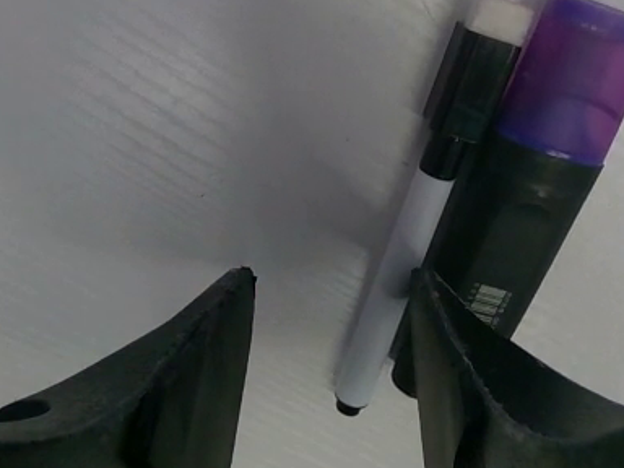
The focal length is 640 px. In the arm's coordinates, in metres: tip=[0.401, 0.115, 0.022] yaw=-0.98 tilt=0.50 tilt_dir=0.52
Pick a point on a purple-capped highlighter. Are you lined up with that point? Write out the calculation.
Purple-capped highlighter: at (512, 208)
Where the gripper would land: (334, 258)
Error right in the picture ≈ 0.039 m
Error up in the picture ≈ 0.020 m
Picture right, in the arm's axes = (cos(yaw), sin(yaw)) = (cos(-0.98), sin(-0.98)) = (0.557, -0.830)
Picture up, in the arm's axes = (-sin(yaw), cos(yaw)) = (0.830, 0.557)
Move = error right × picture right + error up × picture up = 0.039 × (0.557, -0.830) + 0.020 × (0.830, 0.557) = (0.038, -0.021) m
Goal = tip + move = (0.401, 0.115) + (0.038, -0.021) = (0.439, 0.094) m
Length of the move = √(0.038² + (-0.021)²) = 0.043 m
Lined up (within 0.02 m)? 0.043 ≥ 0.02, so no
